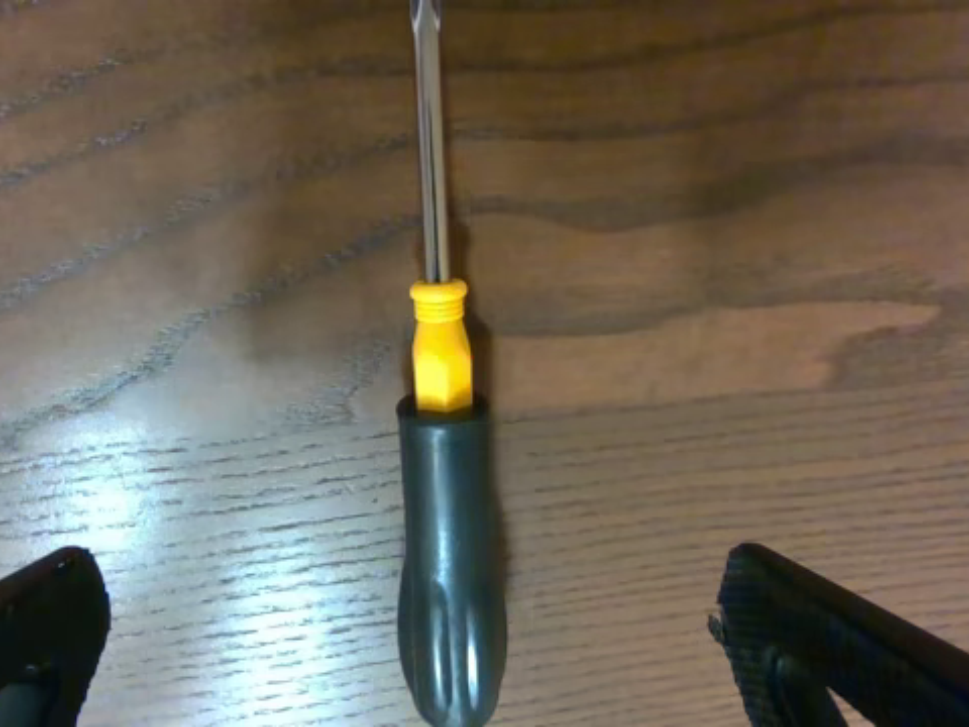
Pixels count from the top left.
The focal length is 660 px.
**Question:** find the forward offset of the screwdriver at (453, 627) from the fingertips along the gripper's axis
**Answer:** About 0.027 m.

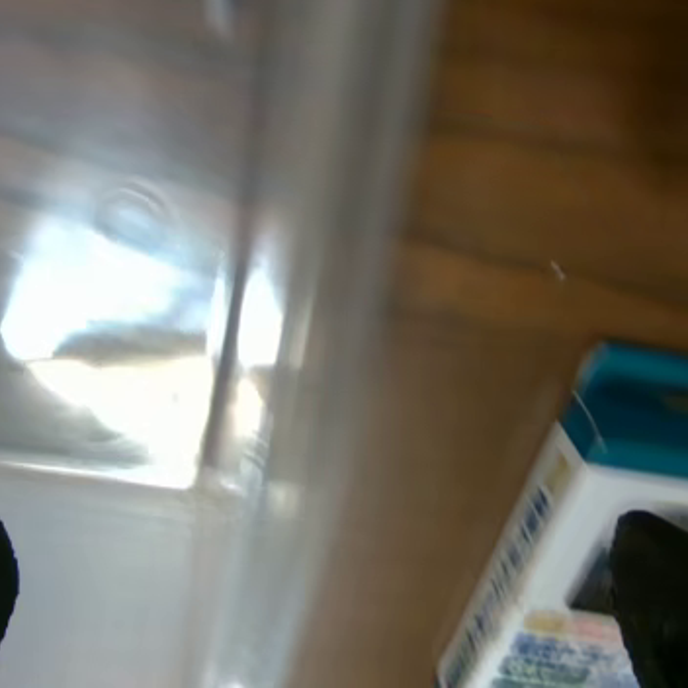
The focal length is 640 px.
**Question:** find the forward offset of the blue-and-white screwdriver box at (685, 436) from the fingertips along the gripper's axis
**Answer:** About 0.068 m.

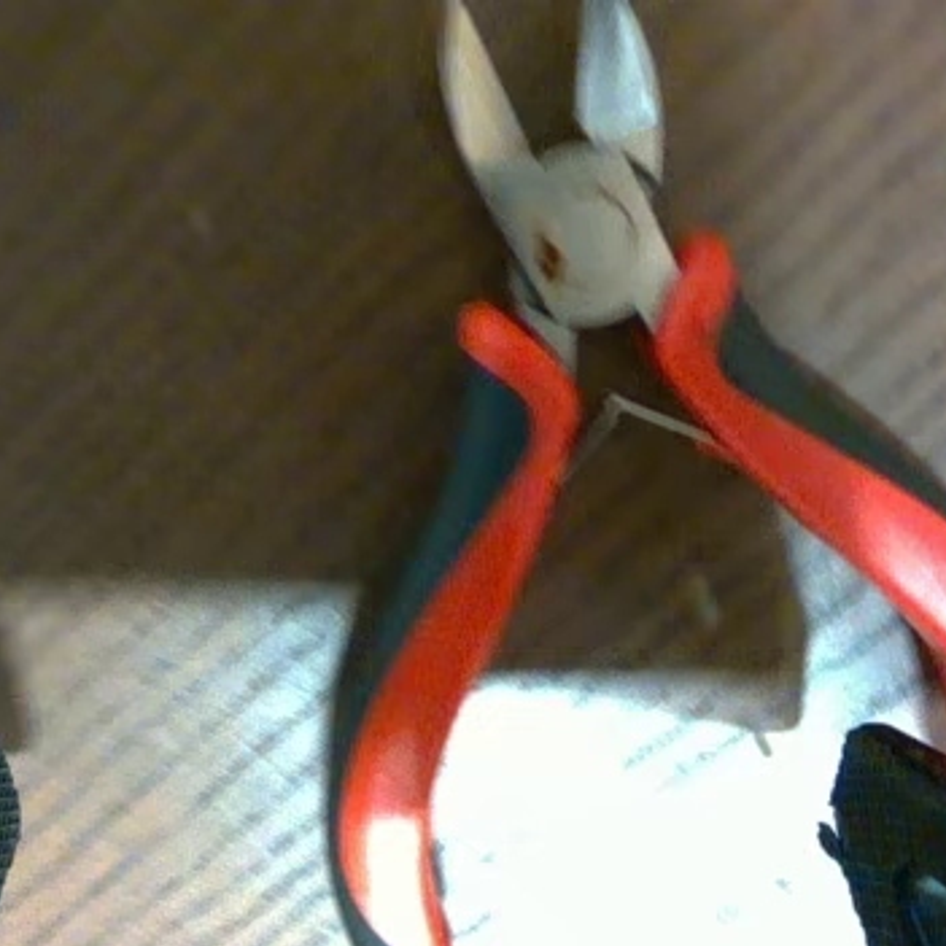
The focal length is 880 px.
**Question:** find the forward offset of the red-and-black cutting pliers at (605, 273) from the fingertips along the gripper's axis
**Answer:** About 0.009 m.

